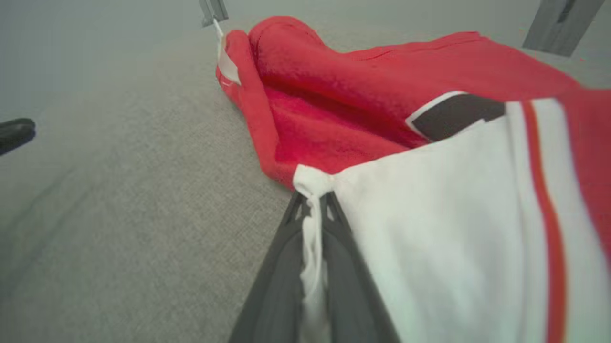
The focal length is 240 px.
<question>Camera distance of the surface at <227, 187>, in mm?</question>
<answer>approx. 135mm</answer>
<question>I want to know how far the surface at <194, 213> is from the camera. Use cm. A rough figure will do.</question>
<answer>approx. 13cm</answer>
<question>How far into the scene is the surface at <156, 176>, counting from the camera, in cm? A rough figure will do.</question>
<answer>approx. 15cm</answer>
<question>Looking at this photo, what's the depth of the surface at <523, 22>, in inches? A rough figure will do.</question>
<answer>approx. 16in</answer>
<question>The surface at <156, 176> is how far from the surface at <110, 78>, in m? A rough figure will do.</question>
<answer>approx. 0.20m</answer>
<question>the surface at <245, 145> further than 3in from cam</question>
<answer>yes</answer>
